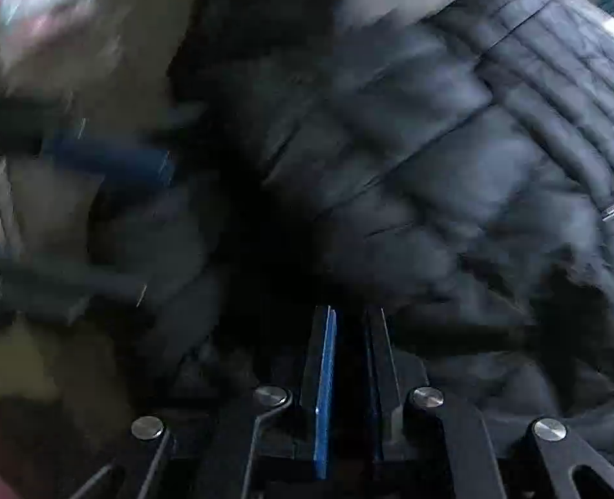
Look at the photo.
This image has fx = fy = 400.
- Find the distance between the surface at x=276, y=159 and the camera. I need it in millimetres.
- Depth: 159 mm.
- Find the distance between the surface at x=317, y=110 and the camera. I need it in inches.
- It's about 6.8 in away.
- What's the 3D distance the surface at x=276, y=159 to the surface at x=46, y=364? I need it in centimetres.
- I'd say 17.8 cm.
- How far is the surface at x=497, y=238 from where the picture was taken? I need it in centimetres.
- It's 15.4 cm away.
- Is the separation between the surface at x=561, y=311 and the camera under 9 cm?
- nope
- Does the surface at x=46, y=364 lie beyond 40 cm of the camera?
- nope
